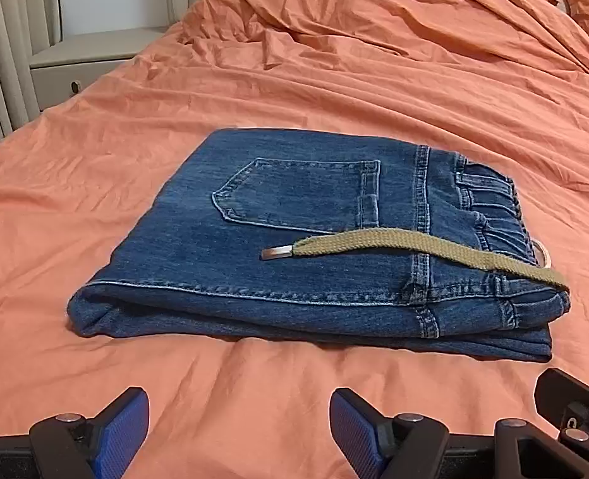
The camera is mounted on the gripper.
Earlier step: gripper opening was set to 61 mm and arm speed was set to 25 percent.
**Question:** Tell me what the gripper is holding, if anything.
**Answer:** Nothing

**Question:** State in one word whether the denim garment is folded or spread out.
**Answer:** Folded

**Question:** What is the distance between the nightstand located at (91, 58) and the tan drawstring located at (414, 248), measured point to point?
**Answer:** About 127 cm apart.

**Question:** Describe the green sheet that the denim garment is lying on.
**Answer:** The sheet under the denim garment is orange, not green, and it looks wrinkled.

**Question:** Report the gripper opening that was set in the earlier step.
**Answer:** The gripper opening was set to 61 mm.

